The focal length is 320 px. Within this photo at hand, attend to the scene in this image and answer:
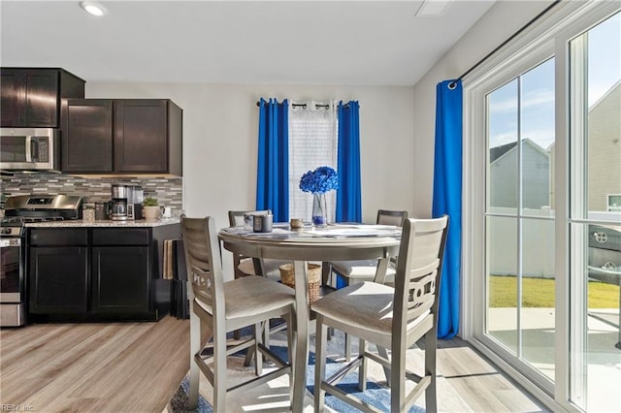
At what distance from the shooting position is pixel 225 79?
3.48 metres

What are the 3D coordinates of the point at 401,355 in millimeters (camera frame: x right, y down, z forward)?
(349, 572, 1235)

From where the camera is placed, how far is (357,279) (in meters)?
2.24

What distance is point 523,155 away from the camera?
2.11 metres

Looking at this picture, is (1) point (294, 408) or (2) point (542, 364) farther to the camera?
(2) point (542, 364)

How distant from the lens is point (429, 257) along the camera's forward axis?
54.0 inches

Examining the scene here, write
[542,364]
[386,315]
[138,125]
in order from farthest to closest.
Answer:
[138,125]
[542,364]
[386,315]

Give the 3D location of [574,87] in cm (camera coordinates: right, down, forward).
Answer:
(134, -60, 163)

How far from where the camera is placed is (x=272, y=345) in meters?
2.50

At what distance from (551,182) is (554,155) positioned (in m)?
0.16

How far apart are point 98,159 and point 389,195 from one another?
121 inches

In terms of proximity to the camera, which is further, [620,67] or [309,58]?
[309,58]

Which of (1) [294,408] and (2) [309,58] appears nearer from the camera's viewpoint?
(1) [294,408]

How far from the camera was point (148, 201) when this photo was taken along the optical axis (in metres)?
3.34

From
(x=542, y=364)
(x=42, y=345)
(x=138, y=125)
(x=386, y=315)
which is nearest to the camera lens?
(x=386, y=315)

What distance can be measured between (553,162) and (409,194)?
6.17 feet

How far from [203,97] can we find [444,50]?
8.18 feet

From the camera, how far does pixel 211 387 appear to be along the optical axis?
1936 mm

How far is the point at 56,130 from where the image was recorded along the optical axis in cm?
317

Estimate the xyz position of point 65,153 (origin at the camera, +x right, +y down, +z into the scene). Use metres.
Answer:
(-2.42, -0.52, 3.18)

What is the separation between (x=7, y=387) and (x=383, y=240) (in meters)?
2.40

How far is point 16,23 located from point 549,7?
11.3 feet

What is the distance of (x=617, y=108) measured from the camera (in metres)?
1.44
